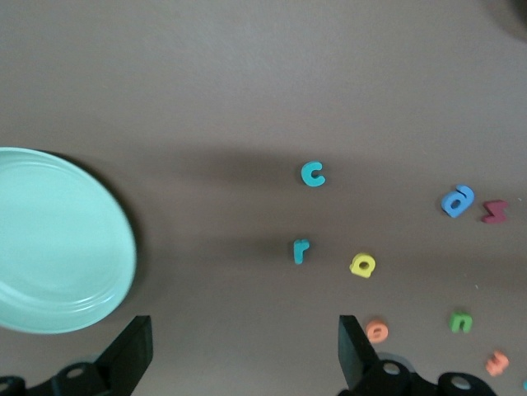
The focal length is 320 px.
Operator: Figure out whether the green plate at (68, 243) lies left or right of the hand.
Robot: left
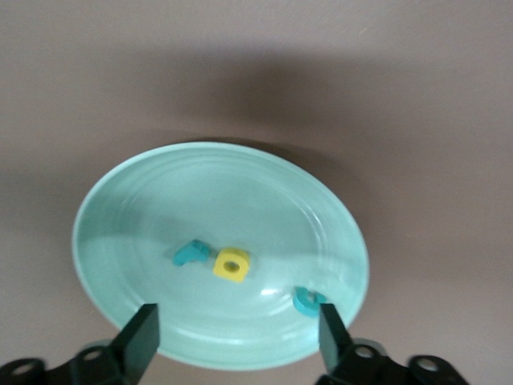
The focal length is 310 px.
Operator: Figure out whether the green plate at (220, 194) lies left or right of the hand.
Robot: left
